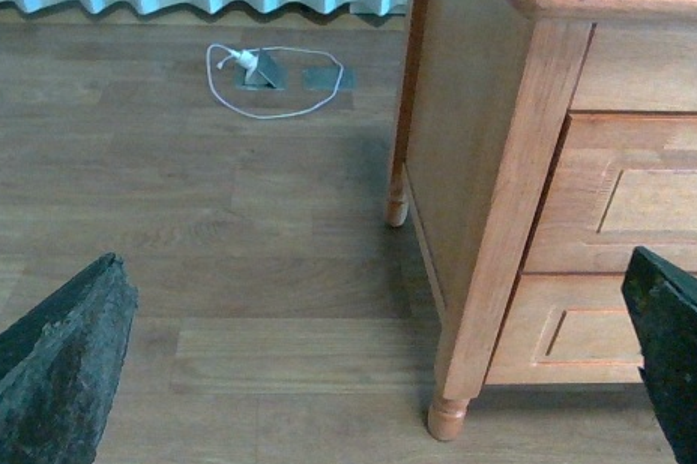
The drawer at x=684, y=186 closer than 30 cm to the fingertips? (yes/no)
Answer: No.
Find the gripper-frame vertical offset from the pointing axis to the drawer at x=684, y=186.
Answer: 16.6 cm down.
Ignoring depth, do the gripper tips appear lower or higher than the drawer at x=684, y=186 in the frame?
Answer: Lower.
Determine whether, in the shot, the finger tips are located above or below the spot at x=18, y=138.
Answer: Below.
